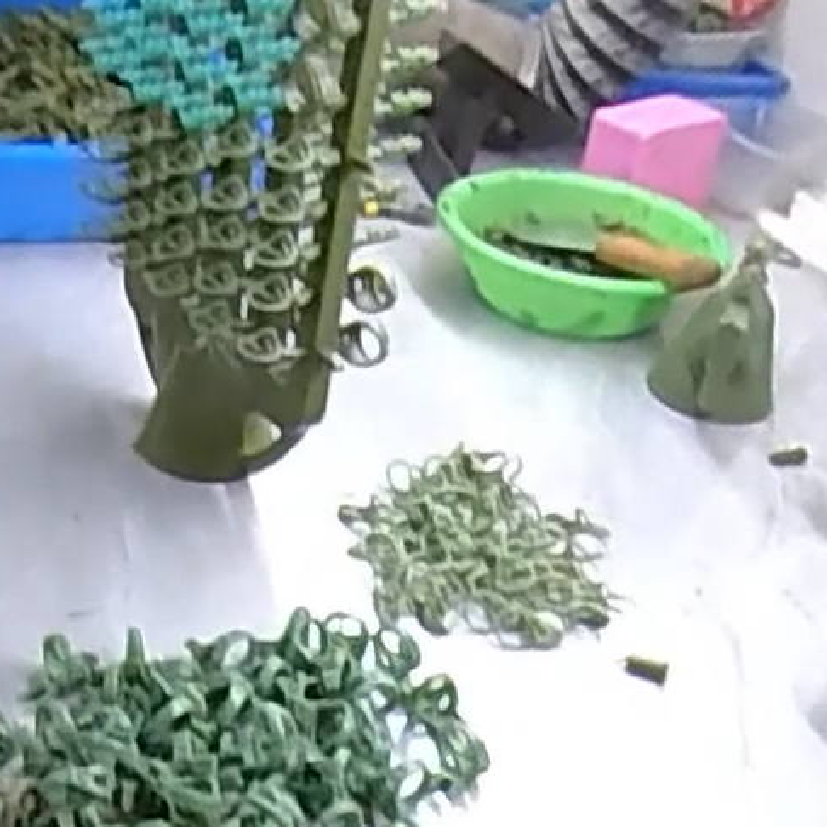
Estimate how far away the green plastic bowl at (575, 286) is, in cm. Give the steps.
Edge pixels: (438, 197), (730, 266)
True size: about 21.9 cm
Size in the image = sqrt((730 - 438)^2 + (266 - 197)^2) = 300 px
Focal length: about 1320 px
Distance = focal length * true size / size in the image = 1320 * 21.9 / 300 = 96.4 cm
